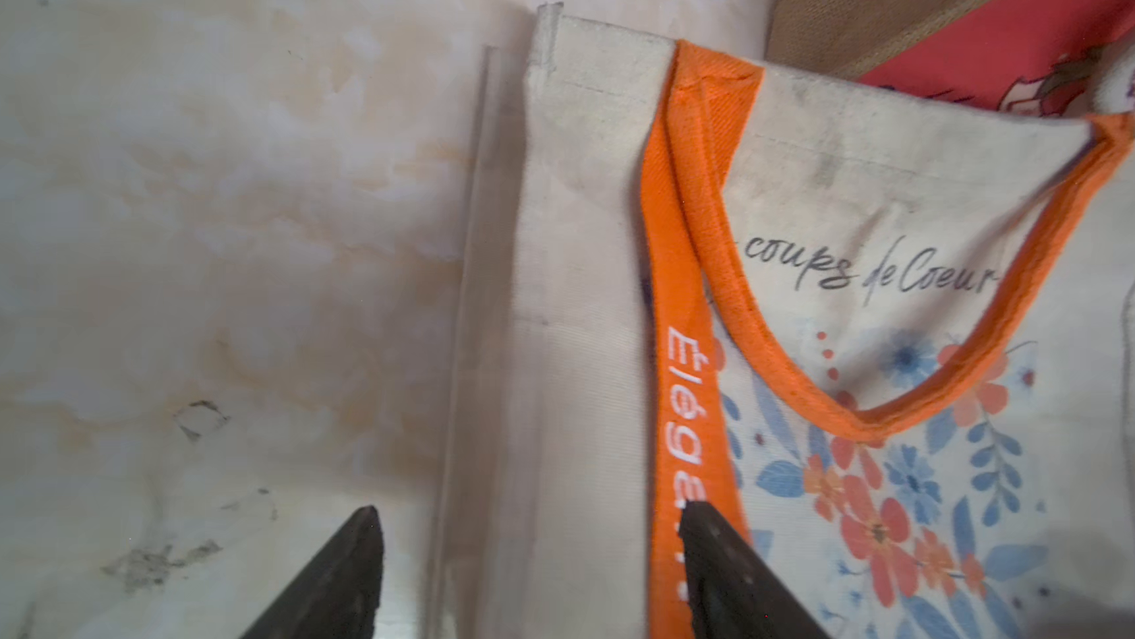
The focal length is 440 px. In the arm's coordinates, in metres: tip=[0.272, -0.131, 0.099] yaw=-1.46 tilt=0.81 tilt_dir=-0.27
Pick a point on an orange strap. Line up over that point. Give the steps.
Orange strap: at (712, 88)
Where the gripper would land: (448, 481)
Gap right in the image ~ 0.091 m
Gap up in the image ~ 0.146 m
Image right, in the arm's axes = (cos(yaw), sin(yaw)) = (cos(-1.46), sin(-1.46)) = (0.111, -0.994)
Image up, in the arm's axes = (-sin(yaw), cos(yaw)) = (0.994, 0.111)
Move = gap right * image right + gap up * image up = 0.091 * (0.111, -0.994) + 0.146 * (0.994, 0.111) = (0.155, -0.074) m
New position = tip + move = (0.272, -0.131) + (0.155, -0.074) = (0.427, -0.205) m
Length of the move = sqrt(0.155**2 + (-0.074)**2) = 0.172 m
Lined up already (within 0.02 m)? 0.172 >= 0.02, so no
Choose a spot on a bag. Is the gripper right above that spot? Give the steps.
Bag: at (958, 538)
Where the gripper would land: (448, 481)
Gap right in the image ~ 0.231 m
Gap up in the image ~ -0.029 m
Image right, in the arm's axes = (cos(yaw), sin(yaw)) = (cos(-1.46), sin(-1.46)) = (0.111, -0.994)
Image up, in the arm's axes = (-sin(yaw), cos(yaw)) = (0.994, 0.111)
Move = gap right * image right + gap up * image up = 0.231 * (0.111, -0.994) + (-0.029) * (0.994, 0.111) = (-0.003, -0.233) m
New position = tip + move = (0.272, -0.131) + (-0.003, -0.233) = (0.269, -0.364) m
Length of the move = sqrt((-0.003)**2 + (-0.233)**2) = 0.233 m
Lined up (within 0.02 m)? 0.233 >= 0.02, so no
